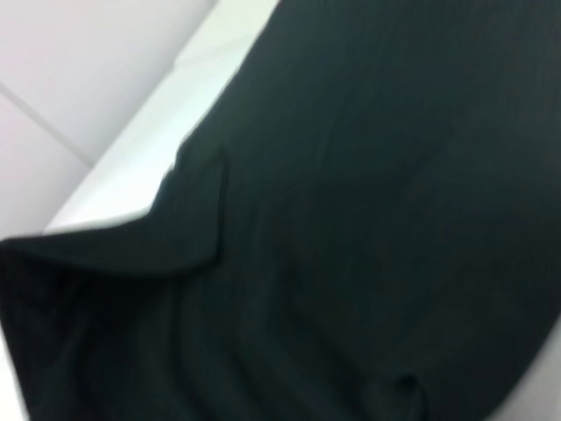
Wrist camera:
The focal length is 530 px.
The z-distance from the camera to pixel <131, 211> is 26 inches.
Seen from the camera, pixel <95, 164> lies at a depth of 38 inches.
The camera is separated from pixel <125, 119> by 39 inches.
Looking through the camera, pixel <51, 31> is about 35 inches away.
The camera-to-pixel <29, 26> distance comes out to 34 inches.
